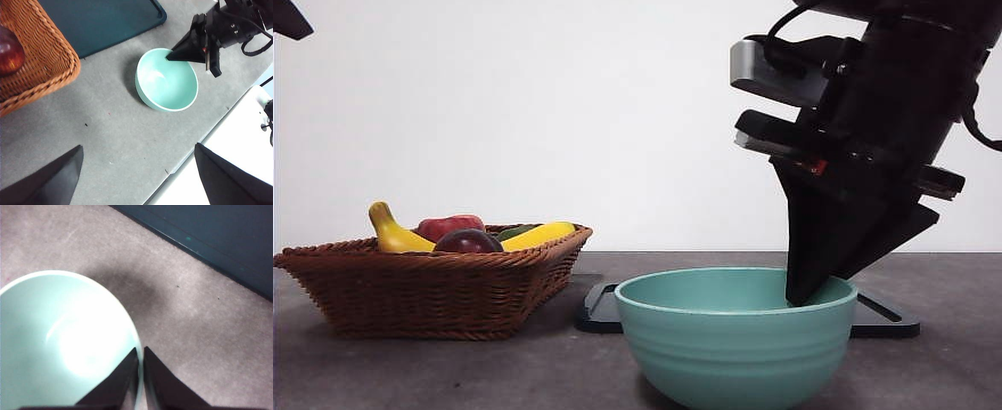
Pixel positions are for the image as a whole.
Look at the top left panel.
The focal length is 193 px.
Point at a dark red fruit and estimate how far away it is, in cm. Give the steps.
Position in the image: (8, 53)
Opposite edges: (12, 32), (12, 73)
Size in pixels = 73 - 32 = 41 px
Real size: about 5.5 cm
Distance from the camera = focal length * real size / size in pixels = 193 * 5.5 / 41 = 25.9 cm
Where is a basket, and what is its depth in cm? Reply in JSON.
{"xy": [51, 64], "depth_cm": 29.8}
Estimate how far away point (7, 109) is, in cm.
22.3
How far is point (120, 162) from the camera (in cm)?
31.4
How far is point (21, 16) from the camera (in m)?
0.297
